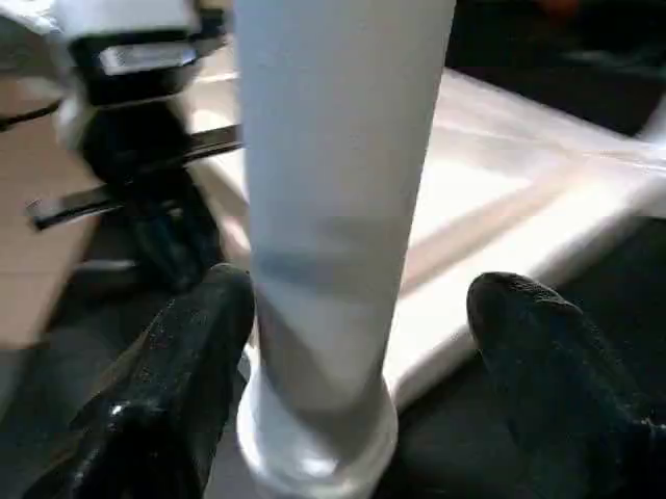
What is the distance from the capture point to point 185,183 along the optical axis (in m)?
0.223

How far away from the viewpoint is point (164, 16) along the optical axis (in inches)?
6.25

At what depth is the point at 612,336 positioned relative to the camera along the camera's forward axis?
0.172 m

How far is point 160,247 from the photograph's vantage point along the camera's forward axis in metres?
0.204

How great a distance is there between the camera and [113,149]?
8.23 inches

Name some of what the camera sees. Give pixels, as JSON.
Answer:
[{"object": "leg", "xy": [333, 208]}]
